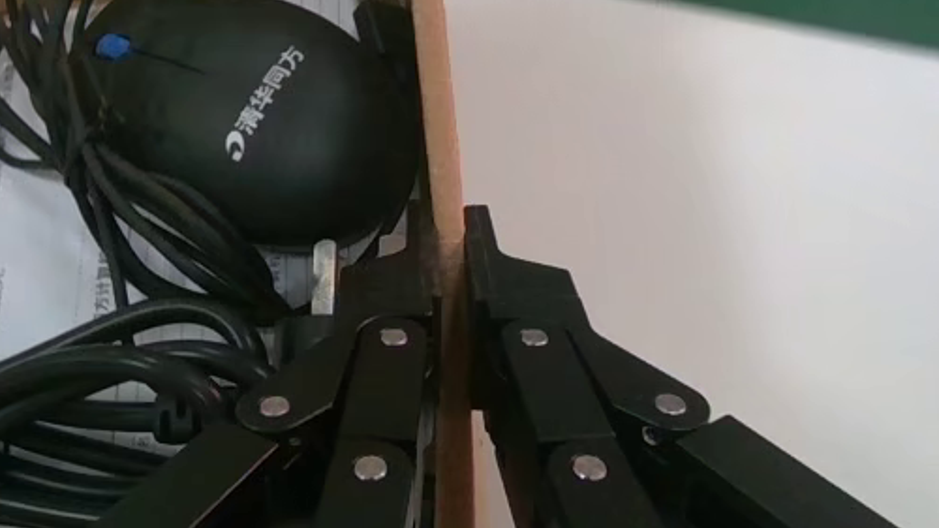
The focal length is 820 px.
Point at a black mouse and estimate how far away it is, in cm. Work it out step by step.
Position in the image: (258, 109)
Edge pixels: (196, 189), (312, 13)
Apparent size = √((312 - 196)² + (189 - 13)²) = 211 px
True size ≈ 5.0 cm
Distance = focal length × true size / apparent size = 820 × 5.0 / 211 = 19.4 cm
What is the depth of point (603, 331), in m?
0.272
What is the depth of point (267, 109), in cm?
18.5
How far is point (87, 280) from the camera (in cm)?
22.1
